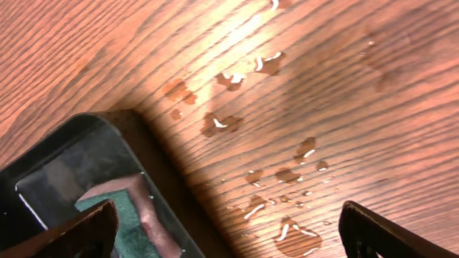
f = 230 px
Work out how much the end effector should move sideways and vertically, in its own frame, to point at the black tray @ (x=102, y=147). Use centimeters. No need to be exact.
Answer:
11 cm to the left; 3 cm down
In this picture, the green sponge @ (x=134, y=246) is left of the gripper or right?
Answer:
left
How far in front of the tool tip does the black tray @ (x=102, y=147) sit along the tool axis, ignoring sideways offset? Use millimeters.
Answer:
105 mm
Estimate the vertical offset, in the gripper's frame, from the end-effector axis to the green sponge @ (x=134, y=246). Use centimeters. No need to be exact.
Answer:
10 cm down
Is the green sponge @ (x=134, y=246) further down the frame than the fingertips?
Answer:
yes
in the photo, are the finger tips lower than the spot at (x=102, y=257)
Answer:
no
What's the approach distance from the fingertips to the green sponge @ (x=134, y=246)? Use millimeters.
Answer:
62 mm
